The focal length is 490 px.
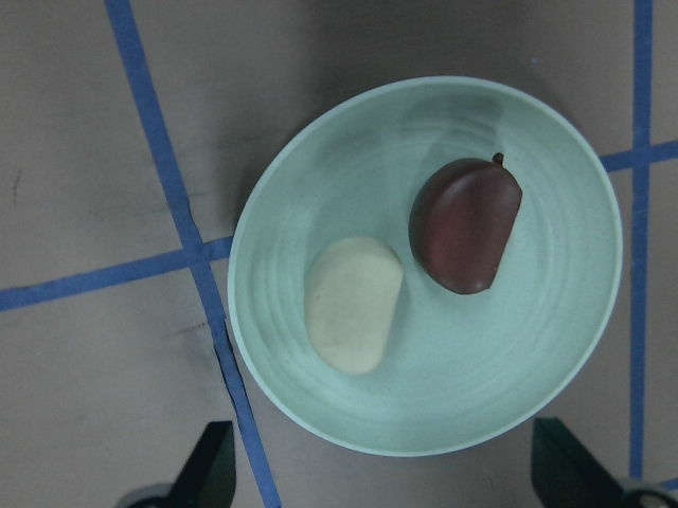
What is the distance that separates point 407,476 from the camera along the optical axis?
311mm

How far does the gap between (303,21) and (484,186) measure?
110 millimetres

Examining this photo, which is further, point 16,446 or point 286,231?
point 16,446

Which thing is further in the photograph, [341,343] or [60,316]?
[60,316]

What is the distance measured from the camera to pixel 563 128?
225 millimetres

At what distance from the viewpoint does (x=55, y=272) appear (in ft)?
0.794

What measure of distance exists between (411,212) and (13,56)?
19.0cm

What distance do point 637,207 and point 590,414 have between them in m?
0.136

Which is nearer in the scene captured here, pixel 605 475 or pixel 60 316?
pixel 605 475

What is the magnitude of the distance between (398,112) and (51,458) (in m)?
0.267

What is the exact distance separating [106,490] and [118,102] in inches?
8.68

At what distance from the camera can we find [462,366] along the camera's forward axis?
0.929ft

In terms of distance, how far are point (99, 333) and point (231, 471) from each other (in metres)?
0.149

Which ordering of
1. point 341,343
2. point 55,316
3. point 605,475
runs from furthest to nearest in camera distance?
point 55,316 → point 341,343 → point 605,475

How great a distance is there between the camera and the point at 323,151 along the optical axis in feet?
0.752

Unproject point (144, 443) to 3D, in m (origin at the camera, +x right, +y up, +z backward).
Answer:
(-0.114, -0.109, -0.279)

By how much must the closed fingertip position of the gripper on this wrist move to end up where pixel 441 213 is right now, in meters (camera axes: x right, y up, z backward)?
(0.031, 0.076, -0.057)

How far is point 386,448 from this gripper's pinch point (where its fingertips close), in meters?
0.121

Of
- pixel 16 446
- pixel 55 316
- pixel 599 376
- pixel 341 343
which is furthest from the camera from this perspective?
pixel 599 376

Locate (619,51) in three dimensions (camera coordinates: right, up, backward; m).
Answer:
(0.137, 0.101, -0.243)

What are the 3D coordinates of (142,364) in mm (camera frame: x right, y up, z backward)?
(-108, -60, -263)

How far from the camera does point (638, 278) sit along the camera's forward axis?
286mm

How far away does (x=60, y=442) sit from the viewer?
10.72 inches

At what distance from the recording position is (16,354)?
253 millimetres

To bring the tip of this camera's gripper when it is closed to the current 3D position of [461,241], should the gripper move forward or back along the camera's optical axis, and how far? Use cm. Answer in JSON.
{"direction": "forward", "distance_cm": 5.9}

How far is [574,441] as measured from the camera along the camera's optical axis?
12.9 centimetres

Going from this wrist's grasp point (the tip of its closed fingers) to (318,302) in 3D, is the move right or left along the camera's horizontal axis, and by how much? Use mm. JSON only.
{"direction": "left", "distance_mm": 23}
